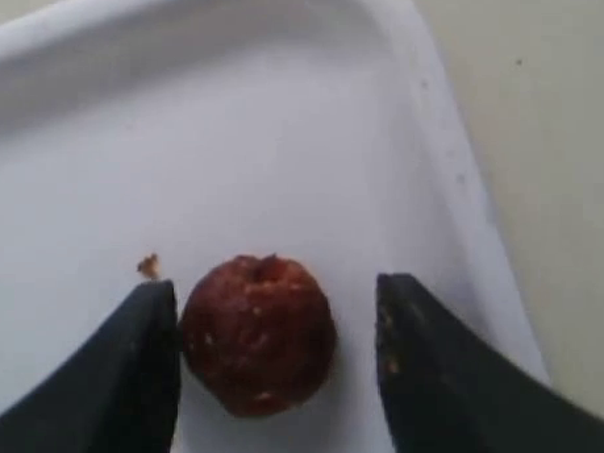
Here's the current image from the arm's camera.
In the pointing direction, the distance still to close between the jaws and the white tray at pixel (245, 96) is 0.02 m.
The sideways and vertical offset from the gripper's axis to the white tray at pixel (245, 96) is 0.01 m to the left and 0.04 m up.
